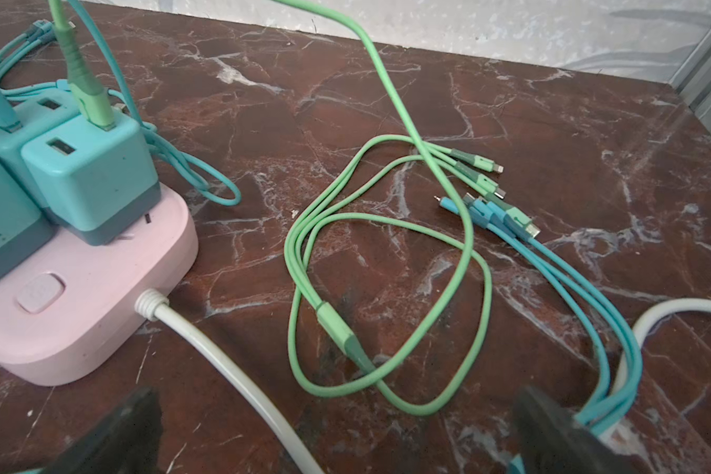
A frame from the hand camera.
> When packing items in order from the camera's right side to its left side, would the gripper be packed before the teal plug at (42, 112)? Return JSON.
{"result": "yes"}
> Which of the image's two halves, left or right, should you print if you want the teal plug at (42, 112) out of the print? Return JSON.
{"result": "right"}
> If the teal cube charger at (91, 167) had to be moved to sit on the centre marker, should it go left or right? Return JSON.
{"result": "right"}
